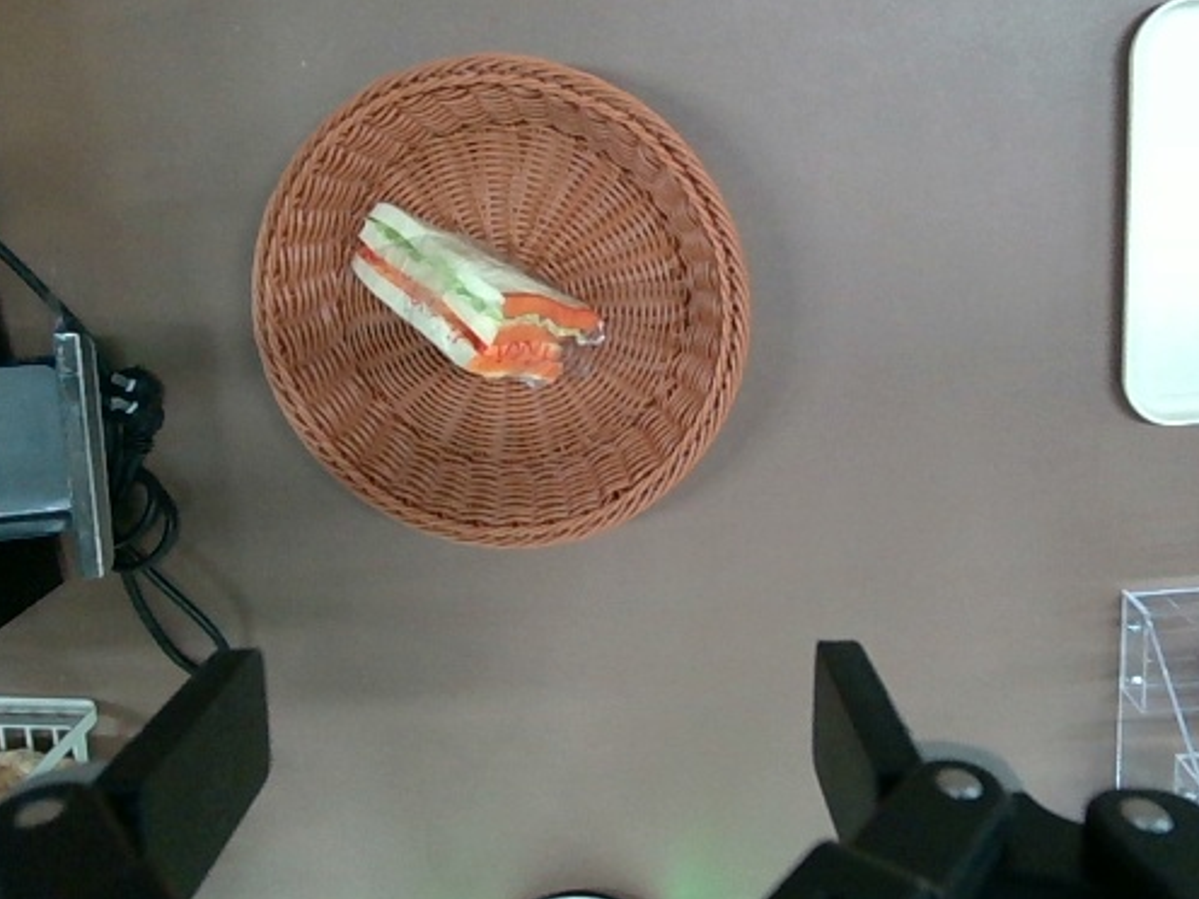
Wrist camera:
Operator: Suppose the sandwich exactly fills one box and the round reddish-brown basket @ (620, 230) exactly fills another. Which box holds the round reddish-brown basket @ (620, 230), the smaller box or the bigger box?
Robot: the bigger box
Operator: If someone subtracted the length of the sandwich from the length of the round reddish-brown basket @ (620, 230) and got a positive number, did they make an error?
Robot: no
